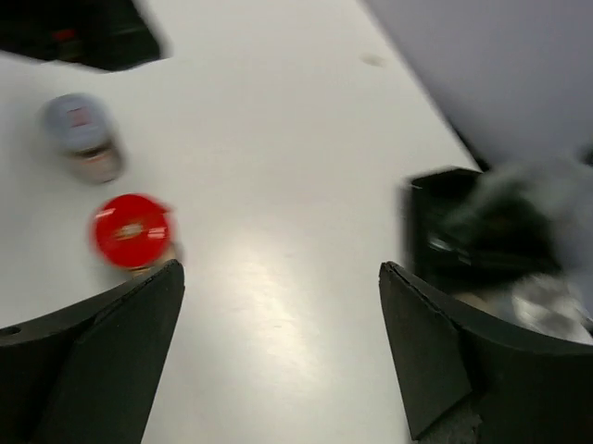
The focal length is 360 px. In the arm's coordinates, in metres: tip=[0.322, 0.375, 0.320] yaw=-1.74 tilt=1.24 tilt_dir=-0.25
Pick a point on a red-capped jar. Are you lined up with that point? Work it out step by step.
Red-capped jar: at (132, 231)
Where the gripper would land if lowered straight down: (233, 325)
Offset right in the picture: about -0.096 m
Offset up in the picture: about 0.063 m
Picture right, in the arm's axes = (cos(yaw), sin(yaw)) = (cos(-1.74), sin(-1.74)) = (-0.168, -0.986)
Picture up, in the arm's axes = (-sin(yaw), cos(yaw)) = (0.986, -0.168)
Move = offset right * picture right + offset up * picture up = -0.096 * (-0.168, -0.986) + 0.063 * (0.986, -0.168) = (0.078, 0.084) m
Target = tip + move = (0.322, 0.375) + (0.078, 0.084) = (0.400, 0.459) m
Distance to move = sqrt(0.078^2 + 0.084^2) = 0.115 m
Lined up (within 0.02 m)? 0.115 >= 0.02, so no
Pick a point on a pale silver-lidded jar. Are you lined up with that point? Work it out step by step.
Pale silver-lidded jar: at (77, 120)
Where the gripper would land if lowered straight down: (233, 325)
Offset right in the picture: about -0.174 m
Offset up in the picture: about 0.186 m
Picture right, in the arm's axes = (cos(yaw), sin(yaw)) = (cos(-1.74), sin(-1.74)) = (-0.168, -0.986)
Picture up, in the arm's axes = (-sin(yaw), cos(yaw)) = (0.986, -0.168)
Move = offset right * picture right + offset up * picture up = -0.174 * (-0.168, -0.986) + 0.186 * (0.986, -0.168) = (0.213, 0.140) m
Target = tip + move = (0.322, 0.375) + (0.213, 0.140) = (0.535, 0.515) m
Distance to move = sqrt(0.213^2 + 0.140^2) = 0.255 m
Lined up (within 0.02 m)? 0.255 >= 0.02, so no
